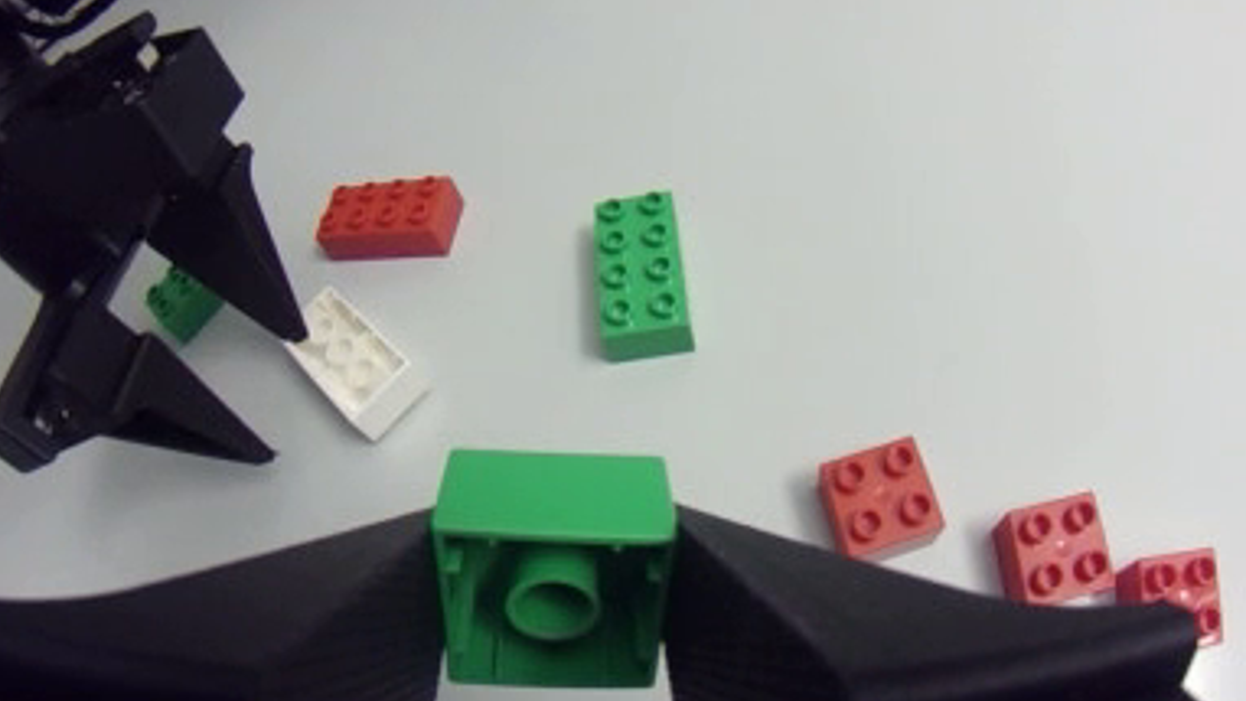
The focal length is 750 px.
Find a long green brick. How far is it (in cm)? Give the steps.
Position in the image: (647, 272)
Opposite edges: (594, 283), (684, 270)
Apparent span = sqrt((684 - 594)^2 + (283 - 270)^2) = 91 px
Actual span: about 3.3 cm
Distance = focal length * actual span / apparent span = 750 * 3.3 / 91 = 27.2 cm
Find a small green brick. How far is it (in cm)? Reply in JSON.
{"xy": [552, 503], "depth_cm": 9.7}
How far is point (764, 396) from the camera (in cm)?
25.0
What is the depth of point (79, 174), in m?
0.169
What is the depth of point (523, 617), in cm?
10.0
